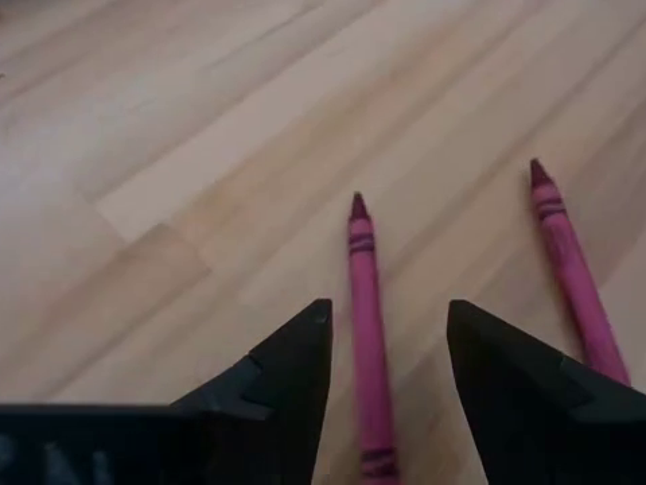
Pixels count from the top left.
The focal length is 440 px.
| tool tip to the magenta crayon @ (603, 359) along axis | 1 cm |
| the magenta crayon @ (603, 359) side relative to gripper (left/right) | right |
